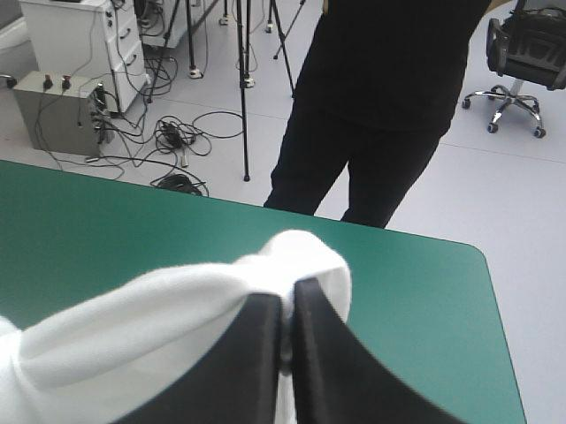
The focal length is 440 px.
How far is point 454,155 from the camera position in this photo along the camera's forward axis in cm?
242.3

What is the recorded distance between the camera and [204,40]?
331.4 cm

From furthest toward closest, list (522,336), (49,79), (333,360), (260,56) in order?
(260,56) > (49,79) > (522,336) > (333,360)

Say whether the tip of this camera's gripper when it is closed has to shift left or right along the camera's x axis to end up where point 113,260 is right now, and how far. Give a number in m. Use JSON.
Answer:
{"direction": "left", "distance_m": 0.275}

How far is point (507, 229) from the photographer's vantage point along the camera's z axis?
6.588ft

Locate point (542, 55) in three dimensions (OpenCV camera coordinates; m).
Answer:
(1.417, -0.743, 2.398)

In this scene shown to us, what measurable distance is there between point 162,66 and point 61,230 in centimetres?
237.2

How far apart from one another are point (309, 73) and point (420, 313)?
55.7 cm

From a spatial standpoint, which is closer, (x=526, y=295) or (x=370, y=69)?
(x=370, y=69)

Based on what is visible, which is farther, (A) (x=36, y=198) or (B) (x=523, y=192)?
(B) (x=523, y=192)

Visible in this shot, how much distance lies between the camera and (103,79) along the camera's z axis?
2.252 metres

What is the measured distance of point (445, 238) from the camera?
6.332 feet

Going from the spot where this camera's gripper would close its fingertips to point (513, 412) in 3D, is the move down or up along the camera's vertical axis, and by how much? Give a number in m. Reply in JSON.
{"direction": "down", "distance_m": 0.258}

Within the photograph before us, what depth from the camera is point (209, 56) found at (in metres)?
3.123

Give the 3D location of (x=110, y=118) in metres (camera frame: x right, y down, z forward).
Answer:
(-0.944, -0.403, 2.426)

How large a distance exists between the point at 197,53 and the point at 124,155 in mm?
1241

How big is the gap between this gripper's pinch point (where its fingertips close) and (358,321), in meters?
0.579

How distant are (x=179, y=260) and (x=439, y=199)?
5.543 feet

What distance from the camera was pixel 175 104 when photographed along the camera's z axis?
102.65 inches

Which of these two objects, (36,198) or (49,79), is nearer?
(36,198)

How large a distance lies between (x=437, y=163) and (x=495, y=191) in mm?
315

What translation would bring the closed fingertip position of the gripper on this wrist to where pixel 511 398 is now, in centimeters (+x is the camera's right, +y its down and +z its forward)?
(30.7, 24.7, 46.9)

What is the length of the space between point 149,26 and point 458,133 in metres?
2.008

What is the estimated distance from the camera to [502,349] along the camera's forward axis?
64.9 centimetres

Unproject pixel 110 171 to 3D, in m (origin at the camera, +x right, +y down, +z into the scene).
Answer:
(-0.822, -0.095, 2.111)

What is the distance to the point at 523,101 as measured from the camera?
290.8cm

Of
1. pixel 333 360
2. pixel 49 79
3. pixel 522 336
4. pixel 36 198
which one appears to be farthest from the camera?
pixel 49 79
